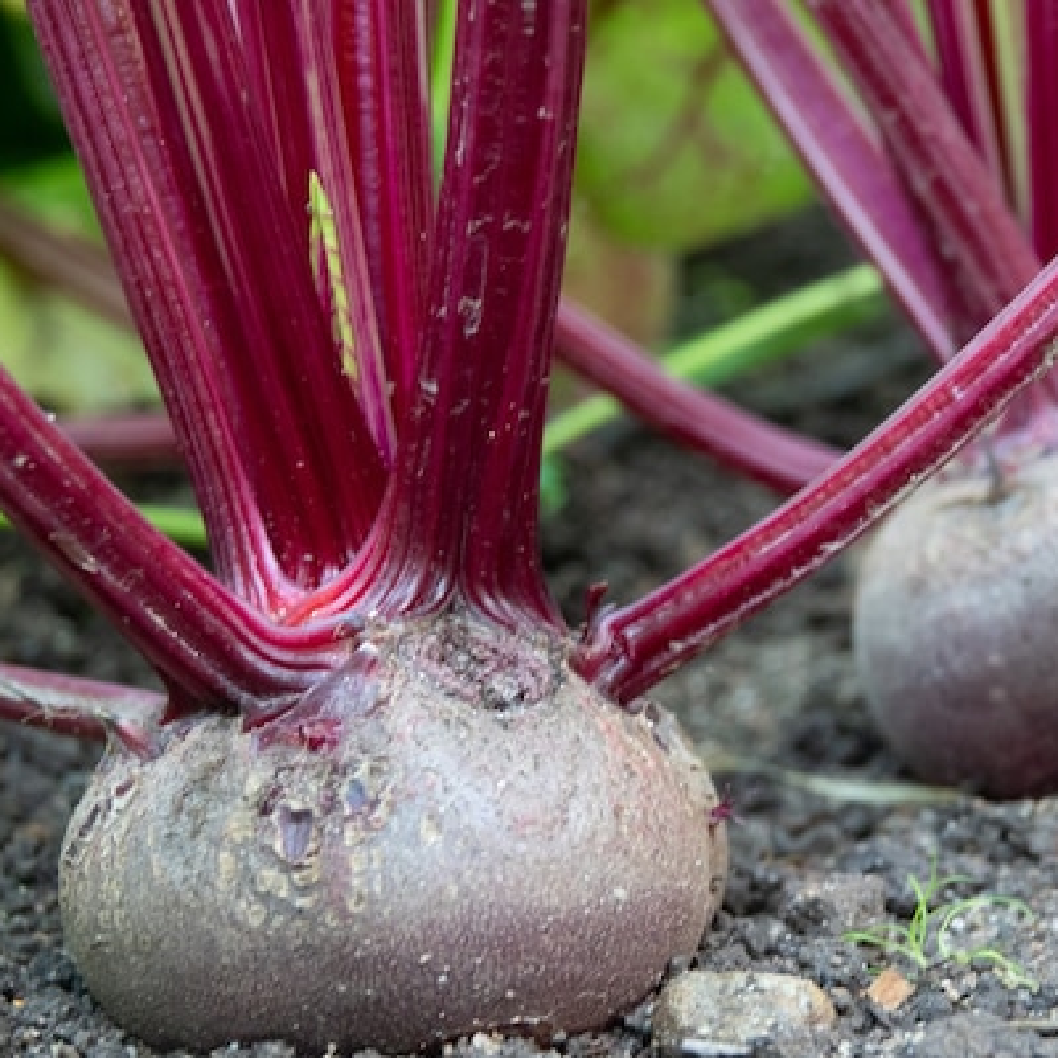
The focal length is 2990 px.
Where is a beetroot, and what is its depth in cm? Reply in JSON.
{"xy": [395, 858], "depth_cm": 35.5}
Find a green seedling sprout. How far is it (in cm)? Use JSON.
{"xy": [937, 927], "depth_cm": 39.0}
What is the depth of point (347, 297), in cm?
38.1
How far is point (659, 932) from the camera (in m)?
0.37
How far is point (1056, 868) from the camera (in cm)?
40.7
